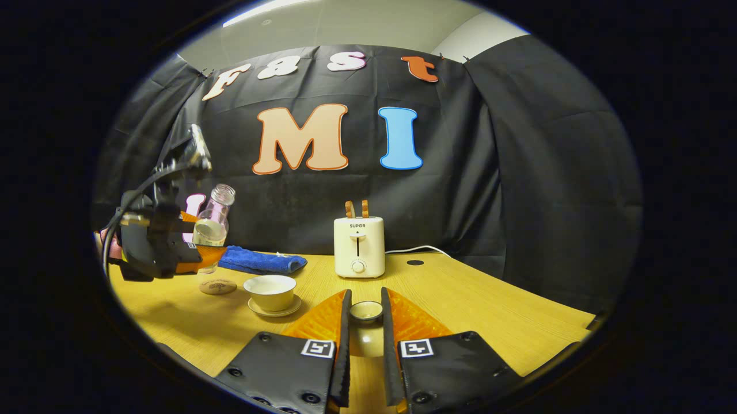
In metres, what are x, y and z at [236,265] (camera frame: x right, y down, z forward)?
(-0.389, 0.178, 0.418)

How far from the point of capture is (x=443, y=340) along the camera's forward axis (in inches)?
2.51

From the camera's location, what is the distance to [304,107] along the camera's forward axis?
64.5 cm

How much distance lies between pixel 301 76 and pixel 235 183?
67.0cm

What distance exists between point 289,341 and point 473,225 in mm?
762

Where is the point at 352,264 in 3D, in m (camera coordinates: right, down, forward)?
(-0.043, 0.147, 0.436)

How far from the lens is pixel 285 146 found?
0.641 m

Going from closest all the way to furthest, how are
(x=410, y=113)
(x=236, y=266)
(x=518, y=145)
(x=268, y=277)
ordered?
(x=268, y=277)
(x=236, y=266)
(x=518, y=145)
(x=410, y=113)

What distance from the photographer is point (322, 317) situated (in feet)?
0.329

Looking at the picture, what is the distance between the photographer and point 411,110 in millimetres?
696

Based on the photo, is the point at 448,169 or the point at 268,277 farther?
the point at 448,169

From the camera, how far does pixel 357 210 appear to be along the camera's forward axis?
69.1cm

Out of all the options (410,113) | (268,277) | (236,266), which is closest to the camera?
(268,277)

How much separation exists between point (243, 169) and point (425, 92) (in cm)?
93.2

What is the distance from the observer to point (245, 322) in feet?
0.634

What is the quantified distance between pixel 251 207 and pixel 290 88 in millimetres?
649

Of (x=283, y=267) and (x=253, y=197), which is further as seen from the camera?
(x=253, y=197)

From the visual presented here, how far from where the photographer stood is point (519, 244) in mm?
532

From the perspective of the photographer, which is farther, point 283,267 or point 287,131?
point 287,131

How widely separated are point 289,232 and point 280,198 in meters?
0.156

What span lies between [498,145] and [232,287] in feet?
3.487

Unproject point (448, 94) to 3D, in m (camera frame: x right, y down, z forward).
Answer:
(0.398, -0.681, 0.711)

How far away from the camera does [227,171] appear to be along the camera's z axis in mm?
623
